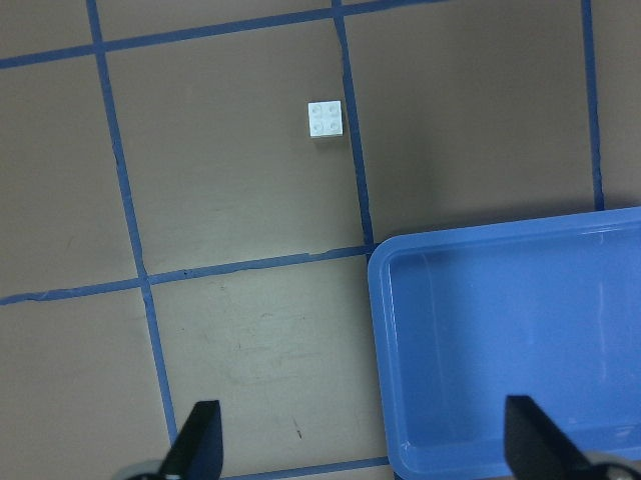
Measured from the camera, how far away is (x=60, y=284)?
0.493 metres

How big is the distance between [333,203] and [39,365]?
0.364 metres

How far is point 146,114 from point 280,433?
0.368 metres

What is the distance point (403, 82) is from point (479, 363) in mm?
306

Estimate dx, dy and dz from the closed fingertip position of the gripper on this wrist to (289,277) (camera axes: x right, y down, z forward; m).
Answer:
(-0.048, -0.020, 0.330)

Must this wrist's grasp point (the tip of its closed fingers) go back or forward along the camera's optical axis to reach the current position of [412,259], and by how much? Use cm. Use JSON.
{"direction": "forward", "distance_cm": 32.6}

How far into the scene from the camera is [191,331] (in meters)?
0.498

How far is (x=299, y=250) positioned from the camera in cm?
48.7

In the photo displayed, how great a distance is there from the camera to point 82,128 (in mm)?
473

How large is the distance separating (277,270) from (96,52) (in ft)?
0.934

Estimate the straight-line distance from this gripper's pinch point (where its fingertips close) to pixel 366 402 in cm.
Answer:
36.8

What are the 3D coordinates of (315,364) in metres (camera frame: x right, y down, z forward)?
(-0.008, 0.133, 0.502)

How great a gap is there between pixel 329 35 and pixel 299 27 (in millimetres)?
30

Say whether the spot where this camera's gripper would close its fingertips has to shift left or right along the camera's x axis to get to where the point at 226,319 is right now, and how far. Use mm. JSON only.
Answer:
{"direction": "left", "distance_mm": 115}

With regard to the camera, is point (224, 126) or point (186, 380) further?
point (186, 380)

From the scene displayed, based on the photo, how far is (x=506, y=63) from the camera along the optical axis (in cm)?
46.4

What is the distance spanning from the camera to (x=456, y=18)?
459 mm

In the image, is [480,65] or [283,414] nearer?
[480,65]

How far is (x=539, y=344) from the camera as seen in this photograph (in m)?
0.495

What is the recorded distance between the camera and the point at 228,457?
0.516 metres

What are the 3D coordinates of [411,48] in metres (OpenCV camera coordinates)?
(0.088, -0.193, 0.462)

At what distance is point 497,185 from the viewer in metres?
0.478

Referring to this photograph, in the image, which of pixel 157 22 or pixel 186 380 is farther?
pixel 186 380

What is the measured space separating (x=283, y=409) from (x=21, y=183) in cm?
36.5

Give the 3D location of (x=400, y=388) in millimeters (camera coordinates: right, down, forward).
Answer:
(83, 158, 501)
